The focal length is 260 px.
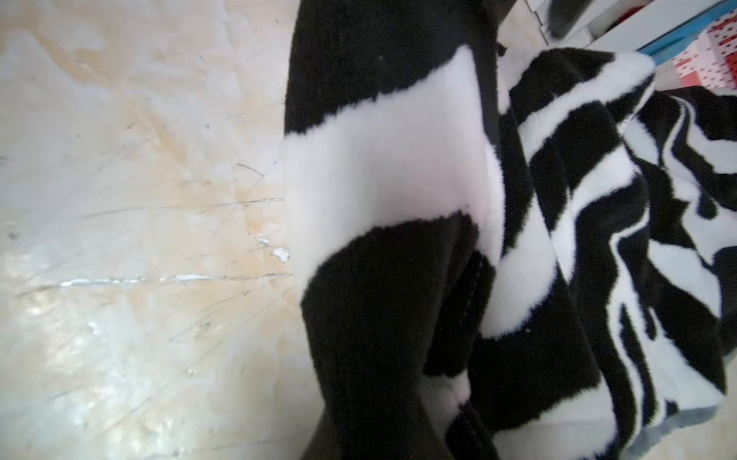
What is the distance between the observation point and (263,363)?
3.99 inches

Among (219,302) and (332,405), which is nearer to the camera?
(332,405)

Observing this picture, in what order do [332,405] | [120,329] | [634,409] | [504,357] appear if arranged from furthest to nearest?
[634,409] → [504,357] → [120,329] → [332,405]

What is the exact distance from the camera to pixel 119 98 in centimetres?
9.7

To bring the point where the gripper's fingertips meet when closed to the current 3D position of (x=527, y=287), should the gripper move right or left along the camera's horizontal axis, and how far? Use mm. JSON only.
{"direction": "right", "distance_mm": 67}

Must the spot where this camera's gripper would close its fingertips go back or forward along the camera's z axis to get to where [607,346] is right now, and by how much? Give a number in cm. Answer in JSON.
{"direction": "forward", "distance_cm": 5.2}

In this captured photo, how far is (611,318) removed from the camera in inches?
5.95

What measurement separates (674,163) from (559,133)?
126mm

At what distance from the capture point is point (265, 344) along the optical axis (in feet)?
0.337

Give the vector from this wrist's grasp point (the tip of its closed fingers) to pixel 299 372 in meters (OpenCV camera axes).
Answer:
(-0.028, 0.005, 0.010)

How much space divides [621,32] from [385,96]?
201mm

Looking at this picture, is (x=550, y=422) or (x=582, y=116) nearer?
(x=550, y=422)

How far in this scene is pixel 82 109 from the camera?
0.304 ft

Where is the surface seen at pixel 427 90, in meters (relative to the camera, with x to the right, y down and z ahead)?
(0.018, -0.039, 0.078)

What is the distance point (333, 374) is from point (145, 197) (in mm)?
93

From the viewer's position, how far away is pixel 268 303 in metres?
0.105

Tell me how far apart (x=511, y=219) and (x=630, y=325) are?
126 mm

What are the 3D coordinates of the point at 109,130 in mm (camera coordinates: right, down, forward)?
(-95, -34, 95)

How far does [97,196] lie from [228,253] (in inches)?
1.81

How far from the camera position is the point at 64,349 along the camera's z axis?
0.082 metres

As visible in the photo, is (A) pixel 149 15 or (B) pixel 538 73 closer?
(A) pixel 149 15

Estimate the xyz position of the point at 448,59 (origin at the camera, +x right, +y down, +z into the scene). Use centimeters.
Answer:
(2.5, -4.8, 7.9)

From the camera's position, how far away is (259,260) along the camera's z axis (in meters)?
0.107

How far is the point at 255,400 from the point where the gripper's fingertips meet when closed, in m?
0.045

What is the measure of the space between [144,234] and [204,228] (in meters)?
0.019

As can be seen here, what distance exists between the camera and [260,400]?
0.099 meters

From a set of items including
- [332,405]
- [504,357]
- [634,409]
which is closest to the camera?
[332,405]
